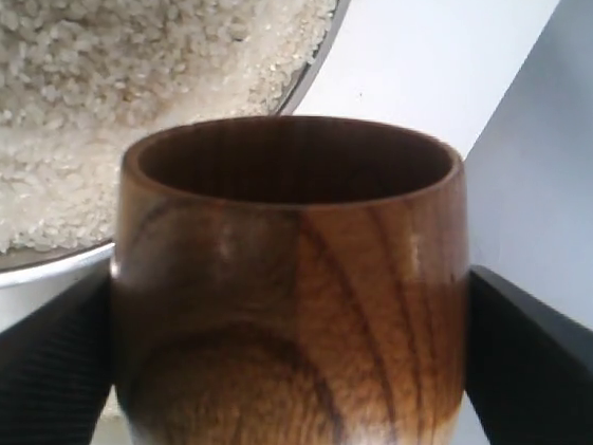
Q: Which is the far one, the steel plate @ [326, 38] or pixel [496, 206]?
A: pixel [496, 206]
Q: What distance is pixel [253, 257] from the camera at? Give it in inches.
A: about 3.0 inches
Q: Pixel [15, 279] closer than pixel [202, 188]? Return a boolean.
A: false
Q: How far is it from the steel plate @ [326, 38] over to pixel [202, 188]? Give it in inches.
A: about 4.1 inches
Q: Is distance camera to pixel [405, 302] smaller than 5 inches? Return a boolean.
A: true
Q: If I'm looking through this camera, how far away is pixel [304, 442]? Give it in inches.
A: about 3.2 inches
